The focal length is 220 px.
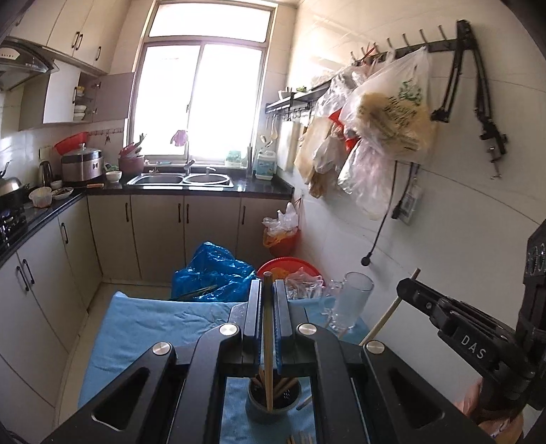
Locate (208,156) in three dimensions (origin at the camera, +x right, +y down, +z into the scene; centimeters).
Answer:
(-57.2, -58.4, 182.0)

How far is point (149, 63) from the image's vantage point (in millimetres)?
1331

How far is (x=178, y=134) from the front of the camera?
1422 mm

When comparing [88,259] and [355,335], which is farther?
[88,259]

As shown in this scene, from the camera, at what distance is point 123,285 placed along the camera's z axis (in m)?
1.36

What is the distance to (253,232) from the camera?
1.51m

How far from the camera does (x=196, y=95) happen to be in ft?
5.21

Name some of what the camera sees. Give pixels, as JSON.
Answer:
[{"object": "holder", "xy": [274, 398]}, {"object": "gas stove", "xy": [4, 221]}, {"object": "window", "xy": [202, 97]}]

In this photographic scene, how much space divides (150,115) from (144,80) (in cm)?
36.2

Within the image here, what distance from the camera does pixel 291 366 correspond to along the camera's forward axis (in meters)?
0.06

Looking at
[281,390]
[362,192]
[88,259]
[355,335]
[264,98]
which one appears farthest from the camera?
[264,98]

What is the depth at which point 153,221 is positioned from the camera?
1.28 meters

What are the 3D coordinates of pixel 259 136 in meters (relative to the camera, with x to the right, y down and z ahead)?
(-0.113, -0.717, 1.735)

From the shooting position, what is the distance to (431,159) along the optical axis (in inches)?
18.80

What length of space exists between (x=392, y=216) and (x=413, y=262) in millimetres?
159

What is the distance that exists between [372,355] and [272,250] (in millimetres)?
1274

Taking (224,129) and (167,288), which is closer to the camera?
(167,288)

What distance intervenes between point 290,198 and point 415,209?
99.0cm
